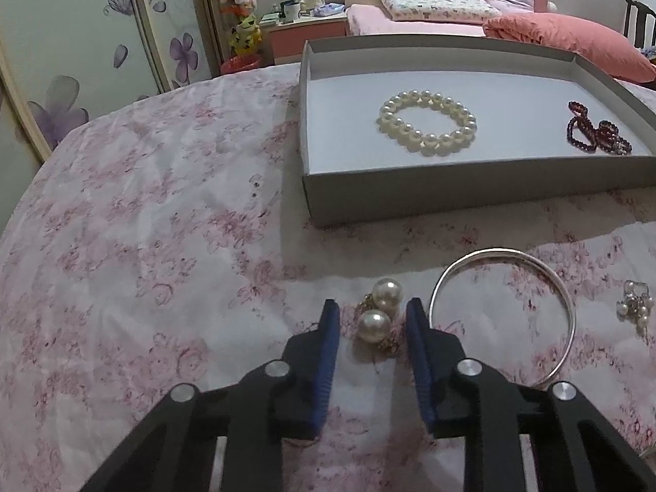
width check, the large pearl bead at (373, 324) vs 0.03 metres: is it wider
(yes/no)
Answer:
no
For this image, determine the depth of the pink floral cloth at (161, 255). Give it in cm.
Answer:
The pink floral cloth at (161, 255) sits about 14.8 centimetres away.
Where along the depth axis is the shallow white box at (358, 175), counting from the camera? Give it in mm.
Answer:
I'd say 135 millimetres.
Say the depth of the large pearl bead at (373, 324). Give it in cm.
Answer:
I'd estimate 11.9 centimetres.
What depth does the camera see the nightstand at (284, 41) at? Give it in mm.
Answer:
Roughly 1520 millimetres from the viewpoint.
